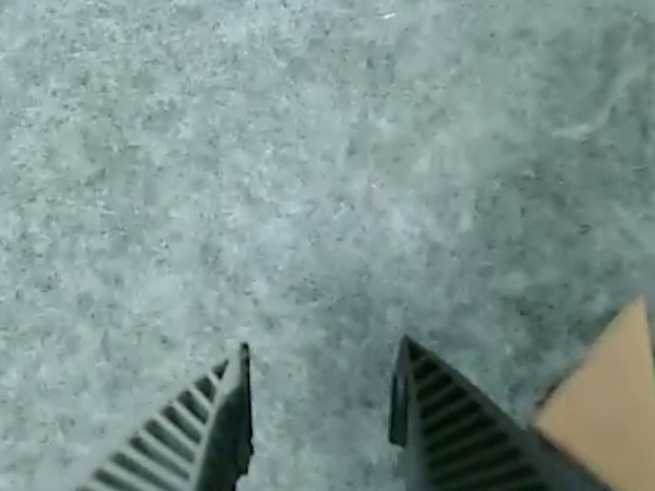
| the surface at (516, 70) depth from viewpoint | 17.1 centimeters |
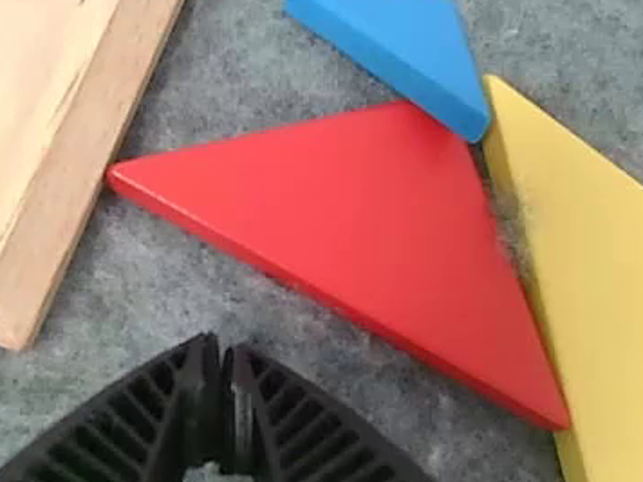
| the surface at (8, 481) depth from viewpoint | 9.0 centimeters |
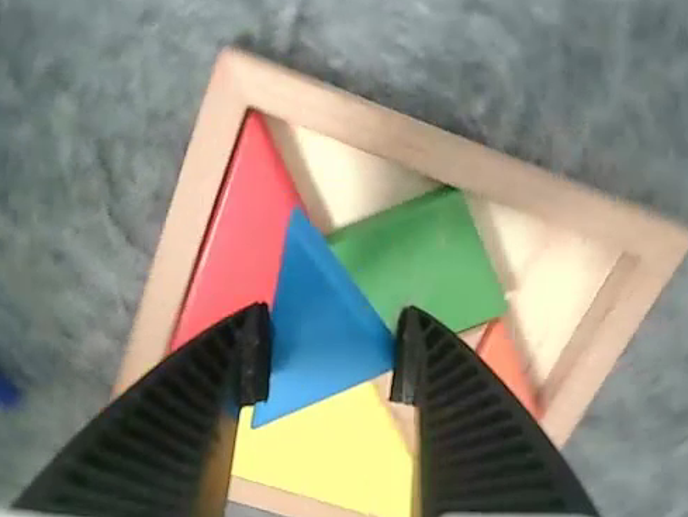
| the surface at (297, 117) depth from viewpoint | 14.3 centimeters |
